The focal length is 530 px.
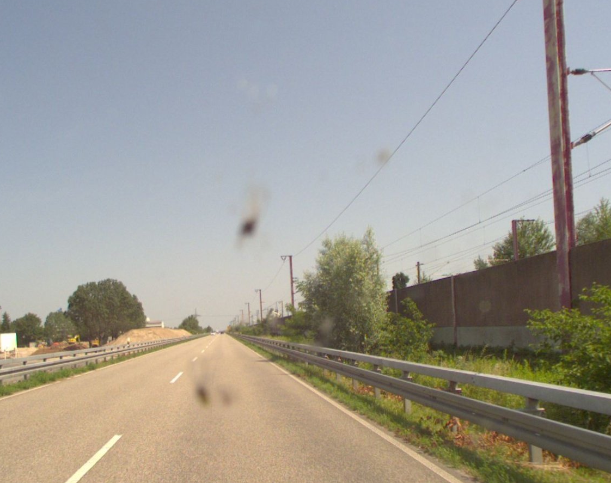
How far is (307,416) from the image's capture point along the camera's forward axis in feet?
29.4

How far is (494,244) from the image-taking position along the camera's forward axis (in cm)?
8074

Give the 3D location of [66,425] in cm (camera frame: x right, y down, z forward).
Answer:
(-385, 288, 769)

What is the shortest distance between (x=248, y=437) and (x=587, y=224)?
65.6m

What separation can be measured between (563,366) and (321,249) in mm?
18249

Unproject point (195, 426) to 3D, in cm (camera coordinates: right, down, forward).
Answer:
(-174, 285, 787)

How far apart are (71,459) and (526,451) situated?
209 inches

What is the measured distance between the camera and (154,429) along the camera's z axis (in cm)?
756

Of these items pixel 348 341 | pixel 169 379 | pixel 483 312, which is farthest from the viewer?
pixel 348 341

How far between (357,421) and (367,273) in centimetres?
1591

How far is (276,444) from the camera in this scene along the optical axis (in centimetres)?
670

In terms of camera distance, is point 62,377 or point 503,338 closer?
point 62,377

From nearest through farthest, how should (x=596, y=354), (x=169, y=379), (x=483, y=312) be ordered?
(x=596, y=354) < (x=169, y=379) < (x=483, y=312)

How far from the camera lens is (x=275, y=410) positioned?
971 centimetres

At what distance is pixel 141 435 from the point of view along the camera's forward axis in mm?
7095

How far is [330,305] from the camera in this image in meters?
25.5

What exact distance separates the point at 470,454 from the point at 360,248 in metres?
18.0

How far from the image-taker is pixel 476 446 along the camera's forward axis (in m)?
6.59

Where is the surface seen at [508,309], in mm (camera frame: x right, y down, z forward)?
(7015, 2474, 20113)

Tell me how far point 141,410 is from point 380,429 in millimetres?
4562

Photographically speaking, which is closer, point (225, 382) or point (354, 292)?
point (225, 382)

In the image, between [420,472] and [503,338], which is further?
[503,338]

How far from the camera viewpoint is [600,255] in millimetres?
15773
